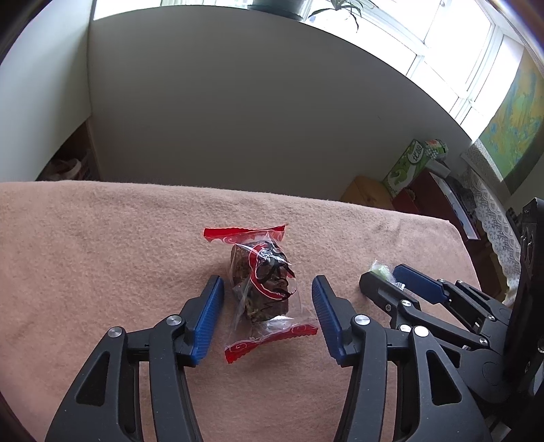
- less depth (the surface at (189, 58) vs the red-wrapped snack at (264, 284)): The red-wrapped snack at (264, 284).
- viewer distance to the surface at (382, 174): 76 cm.
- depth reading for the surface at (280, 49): 38 cm.
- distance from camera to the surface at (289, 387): 10 cm.
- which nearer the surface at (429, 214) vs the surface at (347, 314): The surface at (347, 314).
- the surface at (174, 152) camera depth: 59 cm.
